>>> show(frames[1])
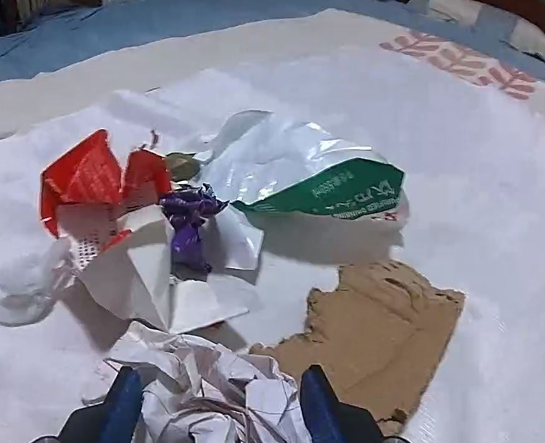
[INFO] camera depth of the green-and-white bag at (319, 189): 19.3 cm
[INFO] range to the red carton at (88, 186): 16.7 cm
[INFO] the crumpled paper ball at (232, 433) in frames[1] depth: 9.9 cm
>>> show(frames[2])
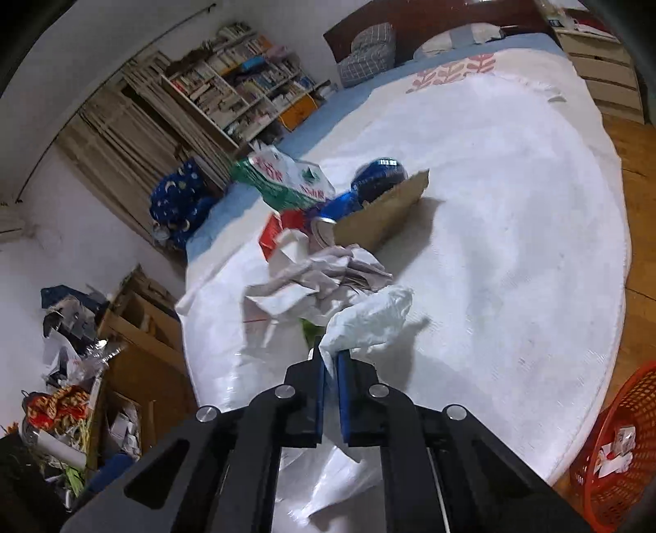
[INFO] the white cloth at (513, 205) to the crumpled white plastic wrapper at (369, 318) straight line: 15.6 cm
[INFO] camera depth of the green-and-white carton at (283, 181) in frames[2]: 26.5 cm
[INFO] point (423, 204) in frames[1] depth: 26.9 cm
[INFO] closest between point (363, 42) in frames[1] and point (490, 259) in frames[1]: Point (490, 259) in frames[1]
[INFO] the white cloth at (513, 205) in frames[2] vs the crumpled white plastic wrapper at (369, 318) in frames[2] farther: The white cloth
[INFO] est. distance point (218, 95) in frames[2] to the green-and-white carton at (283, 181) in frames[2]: 237.1 cm
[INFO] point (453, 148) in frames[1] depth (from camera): 37.4 cm
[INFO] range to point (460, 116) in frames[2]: 31.8 cm
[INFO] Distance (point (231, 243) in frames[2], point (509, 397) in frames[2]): 63.8 cm
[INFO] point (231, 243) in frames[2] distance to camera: 61.1 cm
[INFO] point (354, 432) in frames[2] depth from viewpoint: 6.5 cm
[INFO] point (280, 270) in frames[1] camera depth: 19.8 cm
